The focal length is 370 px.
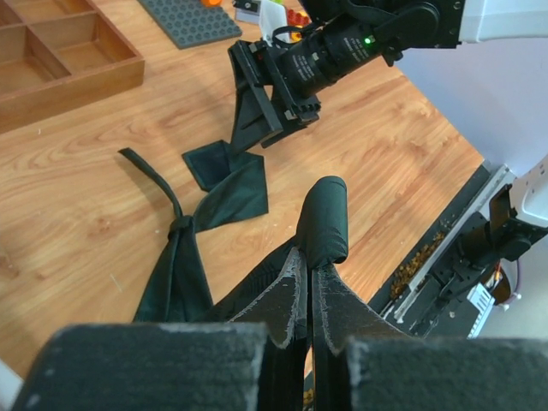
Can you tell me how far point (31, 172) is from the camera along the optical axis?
0.424 metres

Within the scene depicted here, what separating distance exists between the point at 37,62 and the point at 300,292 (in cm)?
52.3

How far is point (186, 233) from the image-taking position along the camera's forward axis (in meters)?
0.405

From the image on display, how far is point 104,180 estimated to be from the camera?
447 mm

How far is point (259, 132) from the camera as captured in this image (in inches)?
16.70

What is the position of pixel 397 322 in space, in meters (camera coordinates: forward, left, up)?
(0.492, -0.170, -0.161)

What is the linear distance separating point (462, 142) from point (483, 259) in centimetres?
30.7

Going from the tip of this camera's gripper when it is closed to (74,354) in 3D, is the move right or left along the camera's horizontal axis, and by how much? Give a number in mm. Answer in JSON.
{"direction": "left", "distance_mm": 33}

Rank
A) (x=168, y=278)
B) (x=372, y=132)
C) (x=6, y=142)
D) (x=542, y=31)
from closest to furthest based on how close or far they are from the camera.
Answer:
1. (x=542, y=31)
2. (x=168, y=278)
3. (x=6, y=142)
4. (x=372, y=132)

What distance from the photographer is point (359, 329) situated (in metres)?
0.070

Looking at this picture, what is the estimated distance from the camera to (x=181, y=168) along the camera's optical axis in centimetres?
49.1

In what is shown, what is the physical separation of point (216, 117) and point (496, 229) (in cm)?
44.1

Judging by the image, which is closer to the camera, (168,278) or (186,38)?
(168,278)

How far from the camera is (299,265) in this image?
0.117 metres

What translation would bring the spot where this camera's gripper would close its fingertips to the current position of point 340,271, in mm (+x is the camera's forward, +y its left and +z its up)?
(351, -76, -71)

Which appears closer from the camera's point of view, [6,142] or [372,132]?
[6,142]

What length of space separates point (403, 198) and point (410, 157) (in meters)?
0.104

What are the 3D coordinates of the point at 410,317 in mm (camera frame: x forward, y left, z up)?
(503, -193, -158)

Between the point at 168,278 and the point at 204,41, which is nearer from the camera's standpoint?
the point at 168,278

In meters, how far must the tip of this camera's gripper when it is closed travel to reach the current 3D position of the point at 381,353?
0.116

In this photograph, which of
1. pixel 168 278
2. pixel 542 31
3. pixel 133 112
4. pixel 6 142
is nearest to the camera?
pixel 542 31

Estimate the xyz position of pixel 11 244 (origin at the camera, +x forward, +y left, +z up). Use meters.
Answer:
(0.384, 0.253, -0.038)

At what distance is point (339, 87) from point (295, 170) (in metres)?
0.237

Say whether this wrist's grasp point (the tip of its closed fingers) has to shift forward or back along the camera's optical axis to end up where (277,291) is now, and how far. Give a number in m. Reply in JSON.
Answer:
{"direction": "back", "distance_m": 0.052}

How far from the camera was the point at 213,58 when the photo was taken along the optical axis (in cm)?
60.7

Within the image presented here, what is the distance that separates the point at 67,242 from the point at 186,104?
0.247m

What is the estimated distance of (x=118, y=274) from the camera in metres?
0.404
